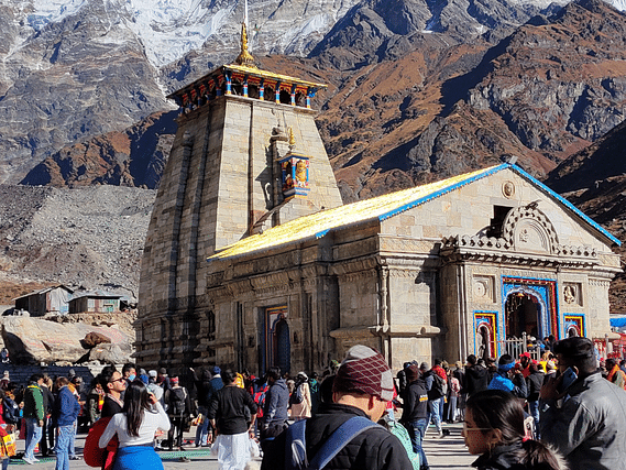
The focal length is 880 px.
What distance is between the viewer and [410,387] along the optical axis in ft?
40.0

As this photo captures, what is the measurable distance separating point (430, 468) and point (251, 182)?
72.8 feet

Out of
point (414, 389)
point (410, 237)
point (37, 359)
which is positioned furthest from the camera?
point (37, 359)

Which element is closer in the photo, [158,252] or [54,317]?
[158,252]

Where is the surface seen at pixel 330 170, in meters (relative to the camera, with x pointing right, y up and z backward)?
(0.75, 2.78, -37.56)

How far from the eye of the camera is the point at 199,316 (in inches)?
1326

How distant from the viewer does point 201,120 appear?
37.3 metres

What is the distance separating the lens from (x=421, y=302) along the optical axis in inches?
975

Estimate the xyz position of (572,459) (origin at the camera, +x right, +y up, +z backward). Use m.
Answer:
(1.75, -1.52, -5.92)

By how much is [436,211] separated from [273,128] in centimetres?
1292

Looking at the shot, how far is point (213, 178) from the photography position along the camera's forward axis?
34731mm

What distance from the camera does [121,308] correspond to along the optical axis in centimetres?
7843

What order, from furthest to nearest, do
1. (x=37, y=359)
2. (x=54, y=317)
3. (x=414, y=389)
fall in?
1. (x=54, y=317)
2. (x=37, y=359)
3. (x=414, y=389)

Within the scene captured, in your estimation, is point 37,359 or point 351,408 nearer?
point 351,408

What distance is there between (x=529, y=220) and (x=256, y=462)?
14.8m

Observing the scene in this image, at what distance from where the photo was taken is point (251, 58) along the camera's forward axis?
39.1 m

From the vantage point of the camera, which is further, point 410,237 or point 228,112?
point 228,112

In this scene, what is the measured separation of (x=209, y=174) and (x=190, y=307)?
5.41m

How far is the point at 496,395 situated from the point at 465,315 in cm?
1999

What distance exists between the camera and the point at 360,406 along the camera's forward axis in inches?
194

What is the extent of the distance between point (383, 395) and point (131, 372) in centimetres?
846

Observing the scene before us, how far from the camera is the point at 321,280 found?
2573 cm

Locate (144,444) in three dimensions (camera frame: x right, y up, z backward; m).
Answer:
(-1.56, -1.94, -8.13)
